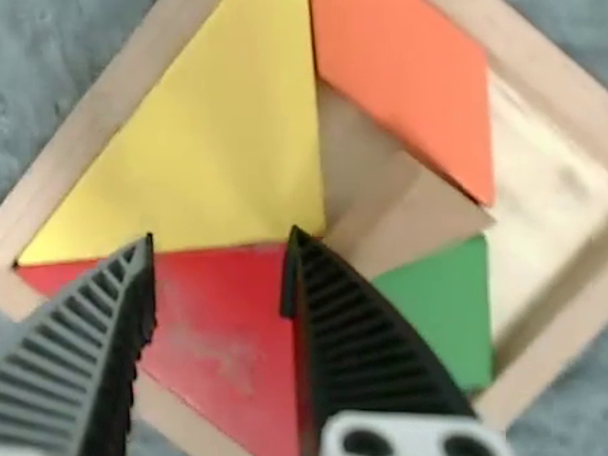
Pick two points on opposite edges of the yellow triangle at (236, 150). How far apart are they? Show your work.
Physical size ≈ 4.6 cm
Edge pixels: (155, 85), (323, 219)
Apparent size = √((323 − 155)² + (219 − 85)²) = 215 px
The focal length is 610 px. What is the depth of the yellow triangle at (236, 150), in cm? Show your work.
Depth = focal length × physical size ÷ apparent size = 610 × 4.6 ÷ 215 = 13.1 cm
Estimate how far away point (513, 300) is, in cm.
13.2
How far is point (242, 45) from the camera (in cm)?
12.6
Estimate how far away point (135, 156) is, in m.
0.131
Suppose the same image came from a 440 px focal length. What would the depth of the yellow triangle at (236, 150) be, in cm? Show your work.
Depth = focal length × physical size ÷ apparent size = 440 × 4.6 ÷ 215 = 9.4 cm
